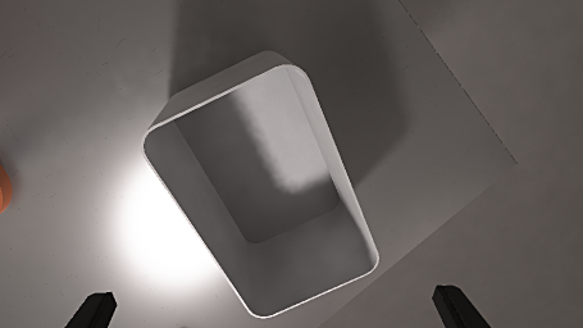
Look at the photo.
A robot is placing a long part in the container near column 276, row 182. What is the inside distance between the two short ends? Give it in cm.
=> 19.9 cm.
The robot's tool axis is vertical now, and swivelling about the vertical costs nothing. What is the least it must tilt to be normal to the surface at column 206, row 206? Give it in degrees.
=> 90°.
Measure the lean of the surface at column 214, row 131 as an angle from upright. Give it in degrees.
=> 90°.
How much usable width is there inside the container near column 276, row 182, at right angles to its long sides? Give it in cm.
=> 12.5 cm.
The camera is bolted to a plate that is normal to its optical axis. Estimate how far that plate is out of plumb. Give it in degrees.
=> 66°.
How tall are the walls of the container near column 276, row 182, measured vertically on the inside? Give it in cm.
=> 11.6 cm.
